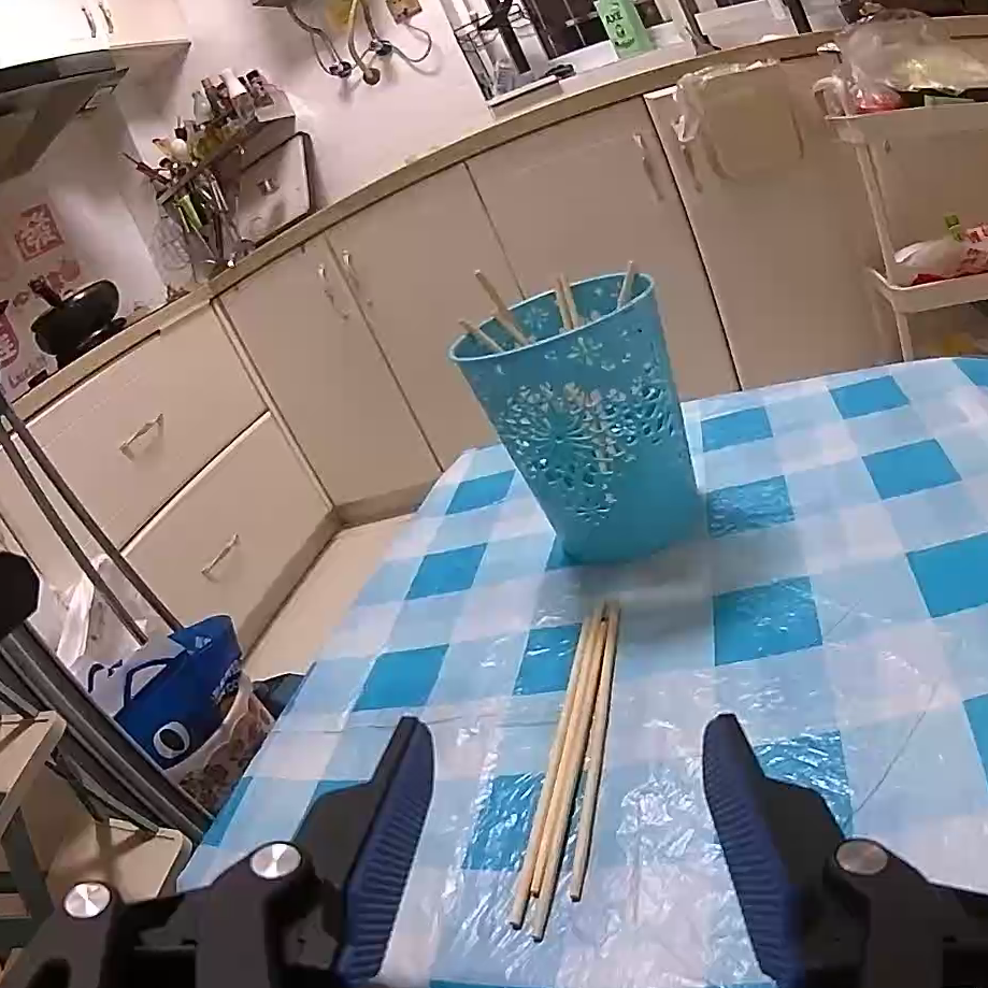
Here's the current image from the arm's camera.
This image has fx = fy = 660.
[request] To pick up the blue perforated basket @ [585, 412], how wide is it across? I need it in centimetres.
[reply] 11.0 centimetres
